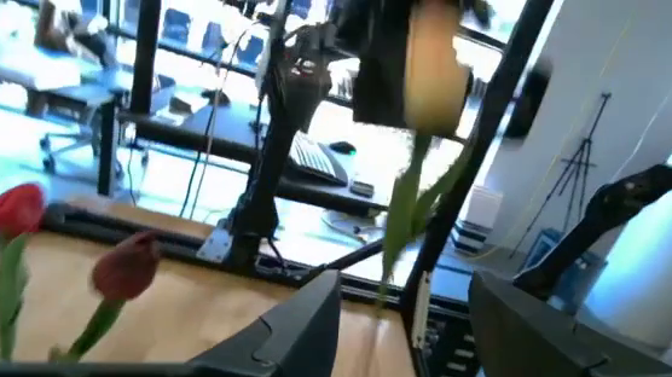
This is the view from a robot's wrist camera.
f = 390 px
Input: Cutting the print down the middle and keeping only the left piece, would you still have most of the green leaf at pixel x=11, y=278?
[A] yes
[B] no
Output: A
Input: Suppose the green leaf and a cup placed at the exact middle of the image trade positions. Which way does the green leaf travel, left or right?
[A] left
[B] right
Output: B
